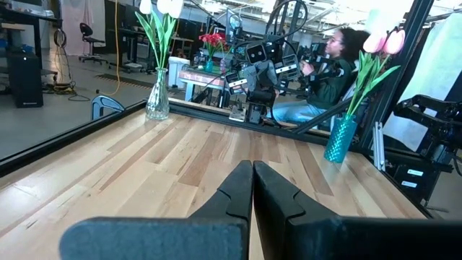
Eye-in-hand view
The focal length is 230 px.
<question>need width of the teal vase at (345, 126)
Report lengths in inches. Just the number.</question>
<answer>2.1</answer>
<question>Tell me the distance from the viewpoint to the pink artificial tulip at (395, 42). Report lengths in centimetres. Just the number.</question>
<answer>49.8</answer>
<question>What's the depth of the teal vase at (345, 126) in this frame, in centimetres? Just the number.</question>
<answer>61.5</answer>
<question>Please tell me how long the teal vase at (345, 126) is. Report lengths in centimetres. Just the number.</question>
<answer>13.2</answer>
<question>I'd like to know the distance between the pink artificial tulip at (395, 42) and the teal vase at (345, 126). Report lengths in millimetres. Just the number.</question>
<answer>217</answer>
